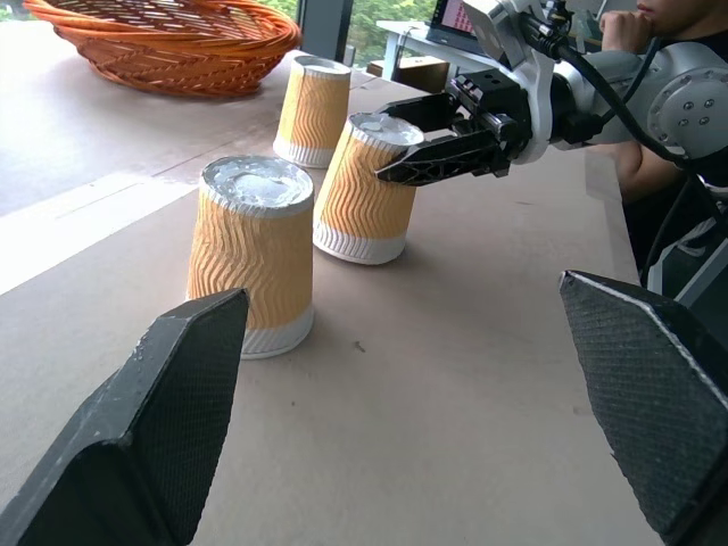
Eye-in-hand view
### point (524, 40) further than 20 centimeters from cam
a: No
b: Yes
b: Yes

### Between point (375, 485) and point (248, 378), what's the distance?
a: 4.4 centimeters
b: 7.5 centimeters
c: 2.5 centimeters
b: 7.5 centimeters

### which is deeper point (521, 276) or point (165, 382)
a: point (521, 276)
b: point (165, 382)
a: point (521, 276)

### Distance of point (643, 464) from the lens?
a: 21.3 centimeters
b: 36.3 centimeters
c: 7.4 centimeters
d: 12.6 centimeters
c: 7.4 centimeters

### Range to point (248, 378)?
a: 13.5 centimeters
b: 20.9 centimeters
b: 20.9 centimeters

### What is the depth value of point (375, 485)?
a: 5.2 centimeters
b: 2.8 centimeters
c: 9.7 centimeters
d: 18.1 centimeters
d: 18.1 centimeters

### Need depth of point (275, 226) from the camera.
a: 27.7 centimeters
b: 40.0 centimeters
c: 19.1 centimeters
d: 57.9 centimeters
c: 19.1 centimeters

